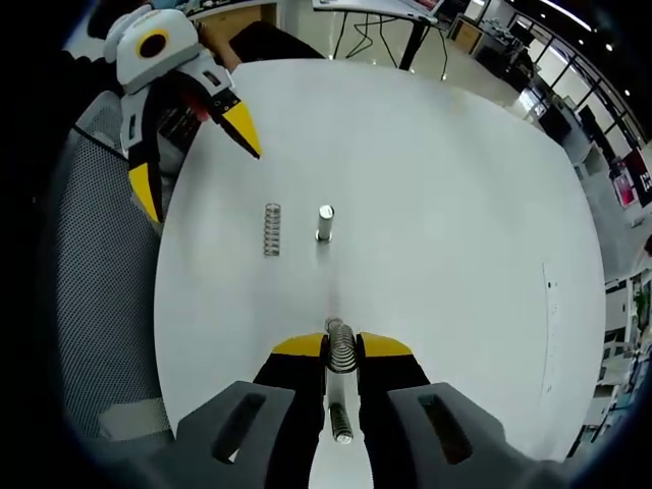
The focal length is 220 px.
is the surface at (366, 247) closer than 100 mm to the camera
Answer yes or no.
Answer: no
Range to the surface at (404, 208)? [millimetres]
Answer: 238 mm
What is the true 3D distance from the surface at (196, 255) to the surface at (290, 142)? [millimetres]
Answer: 180 mm
Which is closer to the camera if you compare the surface at (474, 357) and the surface at (290, 142)?
Answer: the surface at (474, 357)
